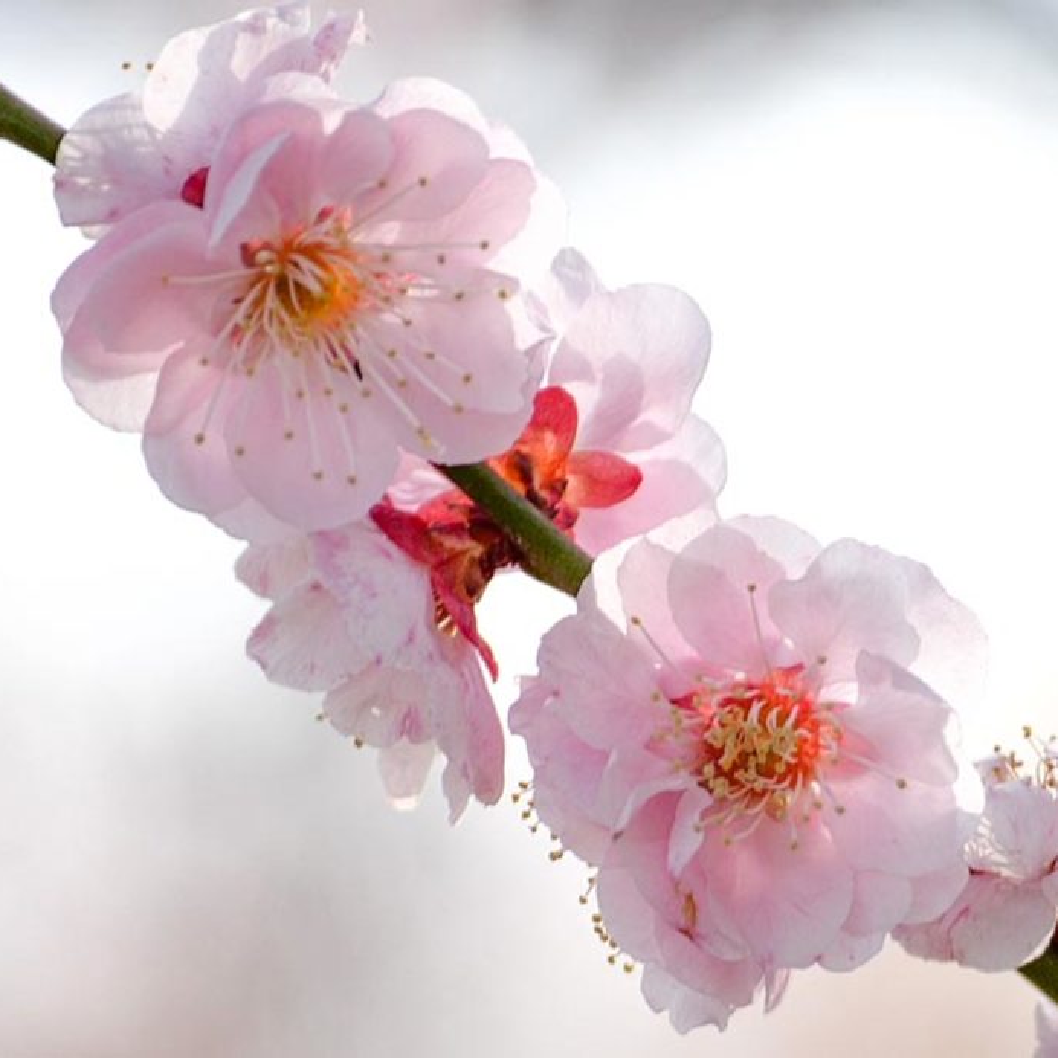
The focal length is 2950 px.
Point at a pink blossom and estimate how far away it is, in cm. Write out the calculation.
Position in the image: (753, 756)
Opposite edges: (724, 1022), (768, 522)
Size in the image = √((768 − 724)² + (1022 − 522)²) = 502 px
Physical size ≈ 2.8 cm
Depth = focal length × physical size ÷ size in the image = 2950 × 2.8 ÷ 502 = 16.5 cm
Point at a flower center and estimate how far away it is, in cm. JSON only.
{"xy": [759, 747], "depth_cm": 16.7}
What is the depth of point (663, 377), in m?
0.175
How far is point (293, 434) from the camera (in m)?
0.167
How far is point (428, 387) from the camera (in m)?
0.167
